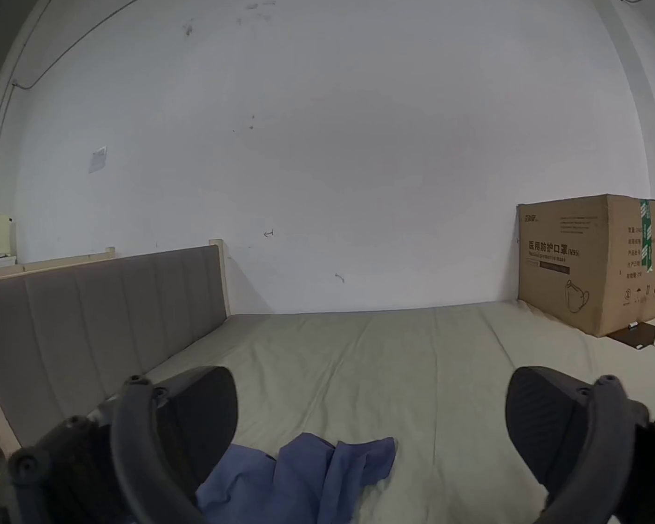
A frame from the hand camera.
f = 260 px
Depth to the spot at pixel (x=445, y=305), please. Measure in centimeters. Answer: That's 120.5 cm.
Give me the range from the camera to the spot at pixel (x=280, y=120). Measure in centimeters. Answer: Close to 119.8 cm.
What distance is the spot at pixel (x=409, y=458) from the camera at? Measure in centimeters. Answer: Approximately 35.8 cm.
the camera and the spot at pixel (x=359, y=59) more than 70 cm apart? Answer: yes
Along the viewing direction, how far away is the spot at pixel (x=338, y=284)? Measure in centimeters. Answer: 125.8 cm.
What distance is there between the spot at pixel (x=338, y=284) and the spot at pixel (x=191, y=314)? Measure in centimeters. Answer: Close to 67.0 cm.
